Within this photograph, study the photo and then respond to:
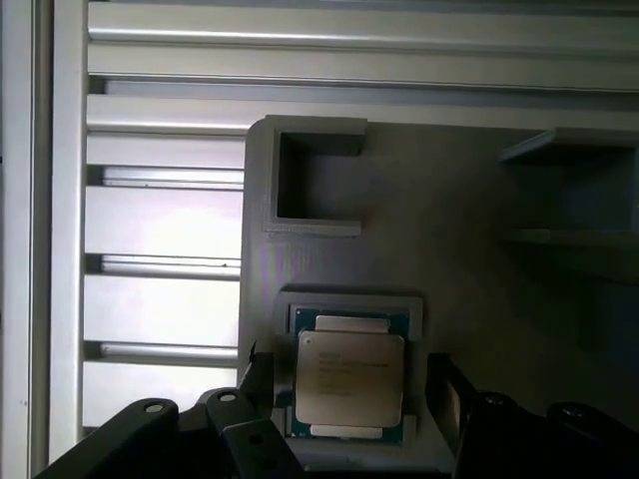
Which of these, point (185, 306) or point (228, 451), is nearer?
point (228, 451)

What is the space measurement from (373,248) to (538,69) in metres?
0.106

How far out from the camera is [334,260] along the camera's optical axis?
0.167m

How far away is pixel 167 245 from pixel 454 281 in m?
0.126

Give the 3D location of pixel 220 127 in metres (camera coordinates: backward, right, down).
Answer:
(-0.173, -0.044, -0.051)

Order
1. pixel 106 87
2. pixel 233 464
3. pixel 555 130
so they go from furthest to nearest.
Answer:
pixel 106 87, pixel 555 130, pixel 233 464

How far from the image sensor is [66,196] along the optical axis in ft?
0.576

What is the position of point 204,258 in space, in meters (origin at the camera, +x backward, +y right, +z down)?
(-0.176, -0.052, 0.007)

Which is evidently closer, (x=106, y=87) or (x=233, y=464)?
(x=233, y=464)

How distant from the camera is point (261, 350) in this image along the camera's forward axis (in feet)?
0.550

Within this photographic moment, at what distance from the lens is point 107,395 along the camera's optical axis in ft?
0.588

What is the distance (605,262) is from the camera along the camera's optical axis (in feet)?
0.543

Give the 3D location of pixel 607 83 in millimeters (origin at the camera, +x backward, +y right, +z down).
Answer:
(-169, 125, -70)

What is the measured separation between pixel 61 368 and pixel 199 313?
6.9 centimetres

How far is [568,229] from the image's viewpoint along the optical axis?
161 mm

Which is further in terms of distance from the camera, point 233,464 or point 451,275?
point 451,275

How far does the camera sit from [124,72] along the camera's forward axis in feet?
0.567

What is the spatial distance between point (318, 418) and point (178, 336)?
72mm

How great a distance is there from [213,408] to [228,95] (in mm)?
130

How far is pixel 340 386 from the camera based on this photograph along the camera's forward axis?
0.155 metres

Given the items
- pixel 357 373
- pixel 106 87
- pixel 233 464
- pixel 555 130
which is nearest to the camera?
pixel 233 464

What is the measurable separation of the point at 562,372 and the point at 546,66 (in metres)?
0.133

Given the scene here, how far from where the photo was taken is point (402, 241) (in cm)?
16.6
